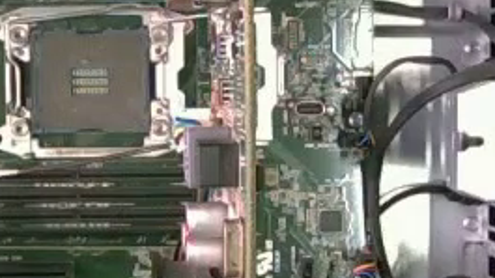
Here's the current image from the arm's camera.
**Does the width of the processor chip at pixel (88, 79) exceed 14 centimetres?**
Nope

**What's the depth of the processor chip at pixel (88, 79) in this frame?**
Roughly 36.3 centimetres.

